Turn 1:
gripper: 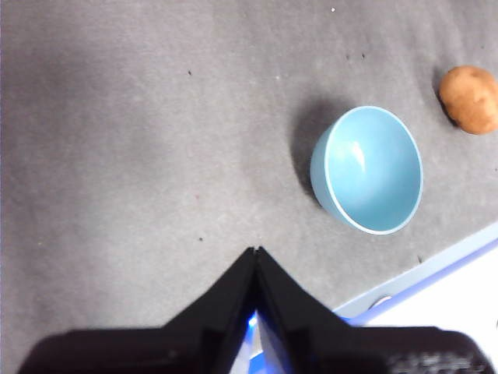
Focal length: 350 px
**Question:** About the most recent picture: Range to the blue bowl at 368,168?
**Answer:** 15.2 inches

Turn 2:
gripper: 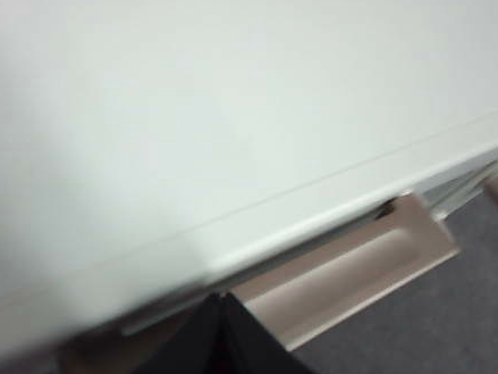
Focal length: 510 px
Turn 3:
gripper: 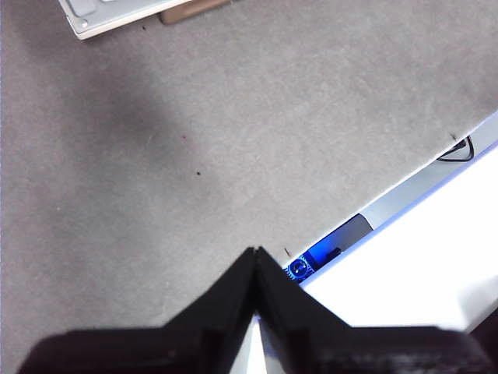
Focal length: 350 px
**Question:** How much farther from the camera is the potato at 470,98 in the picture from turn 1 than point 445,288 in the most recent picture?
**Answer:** 3.6 inches

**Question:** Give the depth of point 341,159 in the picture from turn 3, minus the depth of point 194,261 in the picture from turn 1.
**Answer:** 1.8 inches

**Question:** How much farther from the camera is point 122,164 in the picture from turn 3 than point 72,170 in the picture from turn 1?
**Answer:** 1.7 inches

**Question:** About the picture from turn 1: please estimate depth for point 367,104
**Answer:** 16.2 inches

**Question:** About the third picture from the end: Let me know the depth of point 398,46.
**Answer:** 17.4 inches

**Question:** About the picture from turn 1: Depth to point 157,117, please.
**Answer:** 11.8 inches

